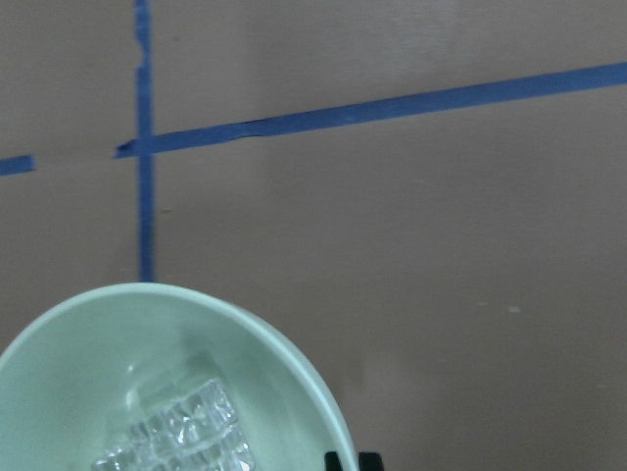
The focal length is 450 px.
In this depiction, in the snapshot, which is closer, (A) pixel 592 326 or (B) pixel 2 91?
(A) pixel 592 326

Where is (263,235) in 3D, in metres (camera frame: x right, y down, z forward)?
(-0.027, 0.001, 0.234)

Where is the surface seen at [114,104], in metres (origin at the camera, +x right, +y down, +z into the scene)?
(-0.114, -0.074, 0.258)

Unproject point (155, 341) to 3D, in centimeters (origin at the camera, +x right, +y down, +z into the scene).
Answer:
(-6.8, 4.6, 19.2)

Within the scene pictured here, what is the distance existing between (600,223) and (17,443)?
0.265 meters

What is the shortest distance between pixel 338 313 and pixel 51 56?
22.7 cm

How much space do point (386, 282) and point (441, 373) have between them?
0.049 meters

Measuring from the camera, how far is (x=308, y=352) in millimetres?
224

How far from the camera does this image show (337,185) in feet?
0.748

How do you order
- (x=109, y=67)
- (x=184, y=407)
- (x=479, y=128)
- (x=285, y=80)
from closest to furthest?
(x=184, y=407), (x=479, y=128), (x=285, y=80), (x=109, y=67)

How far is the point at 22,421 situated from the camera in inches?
7.22

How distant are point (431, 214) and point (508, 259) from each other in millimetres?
41

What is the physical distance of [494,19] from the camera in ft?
0.716

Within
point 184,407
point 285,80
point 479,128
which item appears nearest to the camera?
point 184,407

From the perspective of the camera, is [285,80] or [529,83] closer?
[529,83]

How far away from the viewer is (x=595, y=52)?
20.8 centimetres

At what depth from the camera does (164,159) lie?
248 mm

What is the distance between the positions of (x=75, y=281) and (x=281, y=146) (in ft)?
0.455

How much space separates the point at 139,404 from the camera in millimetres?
196

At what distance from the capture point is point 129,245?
24.9 cm

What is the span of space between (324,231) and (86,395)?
0.129 m

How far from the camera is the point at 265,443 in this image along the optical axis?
7.61 inches

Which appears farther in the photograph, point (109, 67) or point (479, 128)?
point (109, 67)
